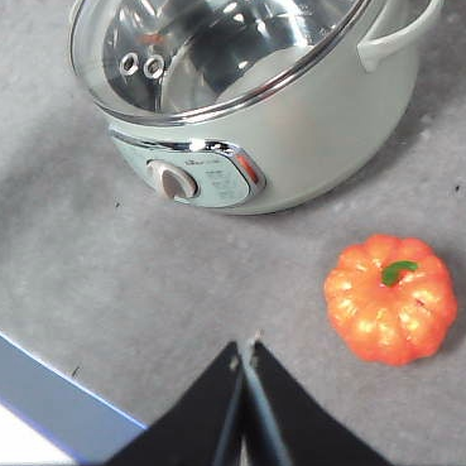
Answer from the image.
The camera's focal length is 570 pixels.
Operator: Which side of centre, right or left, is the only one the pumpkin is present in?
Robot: right
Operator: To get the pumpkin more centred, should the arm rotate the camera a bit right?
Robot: yes
